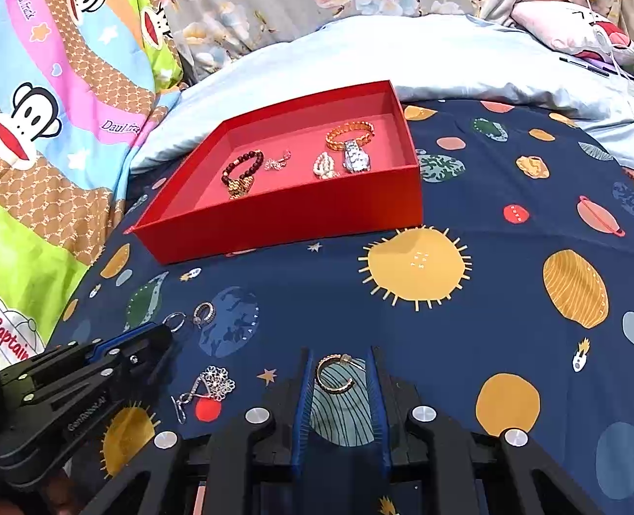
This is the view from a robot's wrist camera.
Which has more distance from the camera: the surface at [425, 291] or the surface at [323, 218]? -> the surface at [323, 218]
Measure the surface at [425, 291] to the surface at [323, 218], straight line. -> roughly 0.085 metres
In this picture, how far from the camera is the surface at [256, 236]? -> roughly 0.229 metres
How far is the surface at [446, 275] from where the picture was taken? -> roughly 0.172 metres
For the log: distance between the surface at [189, 395] and the surface at [446, 275]? -> roughly 0.179 metres
Quick one: the surface at [540, 435] or the surface at [184, 138], which is farther out from the camera? -> the surface at [184, 138]
What distance is the surface at [189, 395] from the camera at? -> roughly 0.168 metres
